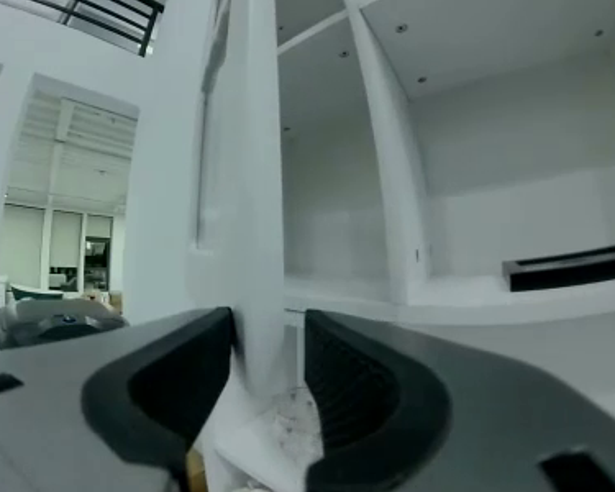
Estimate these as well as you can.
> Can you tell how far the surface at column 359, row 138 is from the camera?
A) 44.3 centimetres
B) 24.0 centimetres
A
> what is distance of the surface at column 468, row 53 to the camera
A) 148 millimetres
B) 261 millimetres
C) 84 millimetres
B
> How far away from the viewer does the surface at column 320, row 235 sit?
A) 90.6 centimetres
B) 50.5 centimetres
B
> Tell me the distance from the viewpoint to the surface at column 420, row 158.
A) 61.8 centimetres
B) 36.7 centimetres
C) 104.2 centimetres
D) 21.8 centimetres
B
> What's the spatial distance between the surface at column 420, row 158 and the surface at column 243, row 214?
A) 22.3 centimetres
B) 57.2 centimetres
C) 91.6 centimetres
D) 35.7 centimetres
D
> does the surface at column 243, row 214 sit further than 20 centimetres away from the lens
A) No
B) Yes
A
